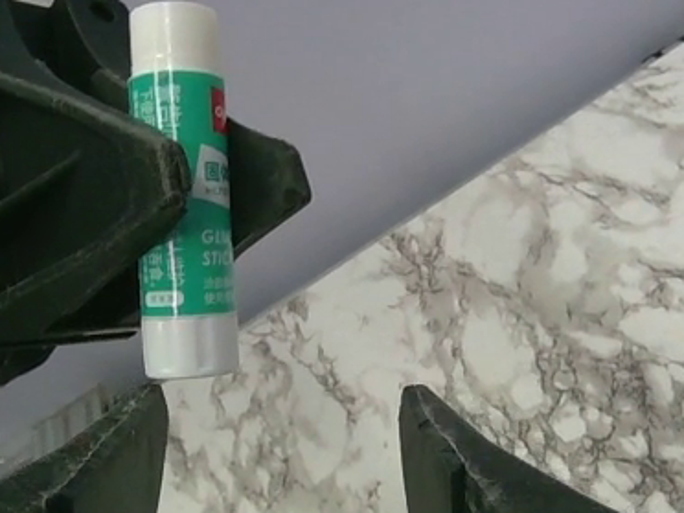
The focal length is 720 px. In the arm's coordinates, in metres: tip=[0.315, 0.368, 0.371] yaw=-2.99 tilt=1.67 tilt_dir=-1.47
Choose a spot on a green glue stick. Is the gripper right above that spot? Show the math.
Green glue stick: pixel (175, 89)
Going straight down, the gripper lands: below the image
Offset right in the image: about 0.004 m
Offset up in the image: about 0.035 m
Image right, in the arm's axes = (cos(yaw), sin(yaw)) = (cos(-2.99), sin(-2.99)) = (-0.989, -0.151)
Image up, in the arm's axes = (-sin(yaw), cos(yaw)) = (0.151, -0.989)
Move = offset right * image right + offset up * image up = 0.004 * (-0.989, -0.151) + 0.035 * (0.151, -0.989) = (0.001, -0.035) m
New position = tip + move = (0.315, 0.368) + (0.001, -0.035) = (0.316, 0.333) m
Length of the move = sqrt(0.001^2 + (-0.035)^2) = 0.035 m
Lined up (within 0.02 m)? 0.035 >= 0.02, so no
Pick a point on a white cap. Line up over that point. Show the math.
White cap: pixel (175, 34)
Going straight down, the gripper lands: below the image
Offset right in the image: about 0.007 m
Offset up in the image: about 0.042 m
Image right, in the arm's axes = (cos(yaw), sin(yaw)) = (cos(-2.99), sin(-2.99)) = (-0.989, -0.151)
Image up, in the arm's axes = (-sin(yaw), cos(yaw)) = (0.151, -0.989)
Move = offset right * image right + offset up * image up = 0.007 * (-0.989, -0.151) + 0.042 * (0.151, -0.989) = (-0.001, -0.043) m
New position = tip + move = (0.315, 0.368) + (-0.001, -0.043) = (0.314, 0.325) m
Length of the move = sqrt((-0.001)^2 + (-0.043)^2) = 0.043 m
Lined up before the move (within 0.02 m)? 0.043 >= 0.02, so no
